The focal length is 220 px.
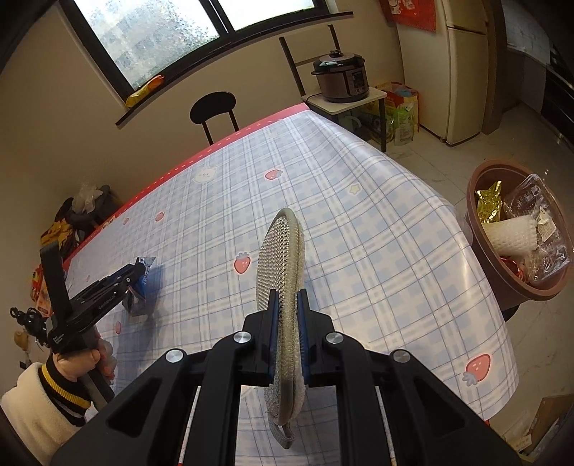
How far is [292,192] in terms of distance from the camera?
31.4 centimetres

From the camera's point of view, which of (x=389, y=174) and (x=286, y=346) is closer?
(x=286, y=346)

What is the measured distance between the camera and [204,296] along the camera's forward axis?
0.27 meters

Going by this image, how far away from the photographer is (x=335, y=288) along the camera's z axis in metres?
0.22

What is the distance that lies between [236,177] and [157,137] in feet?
3.45

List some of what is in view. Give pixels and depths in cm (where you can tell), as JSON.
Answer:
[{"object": "scrubber", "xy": [280, 272]}, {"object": "brown bin", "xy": [488, 258]}, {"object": "black chair", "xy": [213, 108], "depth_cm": 81.1}]

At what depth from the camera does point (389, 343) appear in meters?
0.17

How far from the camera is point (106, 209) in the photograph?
1072mm

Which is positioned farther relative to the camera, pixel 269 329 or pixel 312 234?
pixel 312 234

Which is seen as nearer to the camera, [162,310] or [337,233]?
[337,233]

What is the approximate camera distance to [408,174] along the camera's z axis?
0.739 feet

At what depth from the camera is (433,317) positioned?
155 millimetres

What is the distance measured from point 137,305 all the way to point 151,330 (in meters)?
0.06

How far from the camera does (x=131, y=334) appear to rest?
285 millimetres

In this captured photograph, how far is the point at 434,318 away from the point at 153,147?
144.5 cm

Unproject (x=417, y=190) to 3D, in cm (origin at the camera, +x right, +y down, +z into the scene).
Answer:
(14.2, -5.2, 20.4)

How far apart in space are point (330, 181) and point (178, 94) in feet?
3.78

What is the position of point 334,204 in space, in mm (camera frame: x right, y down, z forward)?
(62, -44, 275)
